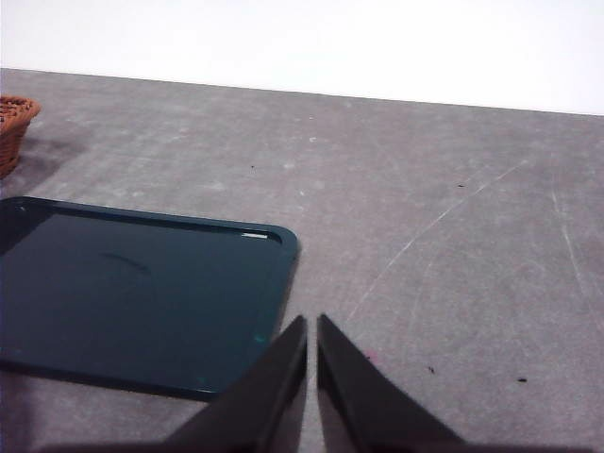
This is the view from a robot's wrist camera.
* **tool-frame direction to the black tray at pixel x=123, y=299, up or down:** down
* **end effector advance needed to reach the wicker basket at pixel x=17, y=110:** 31.6 centimeters
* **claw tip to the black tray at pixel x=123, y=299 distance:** 20.6 centimeters
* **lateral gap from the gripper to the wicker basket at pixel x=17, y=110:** left by 27.9 centimeters
